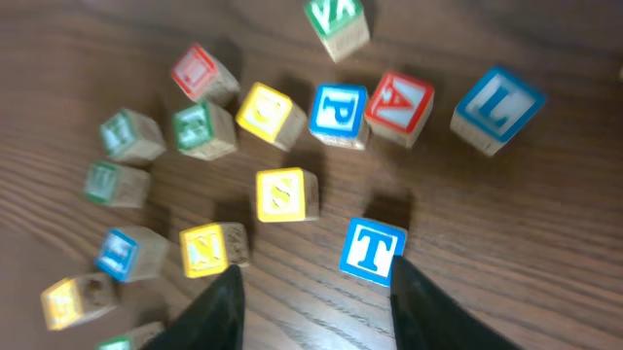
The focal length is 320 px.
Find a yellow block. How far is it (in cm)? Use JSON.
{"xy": [267, 105], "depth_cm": 20.3}
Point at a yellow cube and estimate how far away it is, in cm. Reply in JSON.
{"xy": [286, 186], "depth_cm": 19.0}
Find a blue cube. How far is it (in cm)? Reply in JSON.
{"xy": [496, 108], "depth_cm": 15.9}
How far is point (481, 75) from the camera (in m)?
0.19
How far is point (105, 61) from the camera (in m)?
0.31
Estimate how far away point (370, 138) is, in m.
0.21
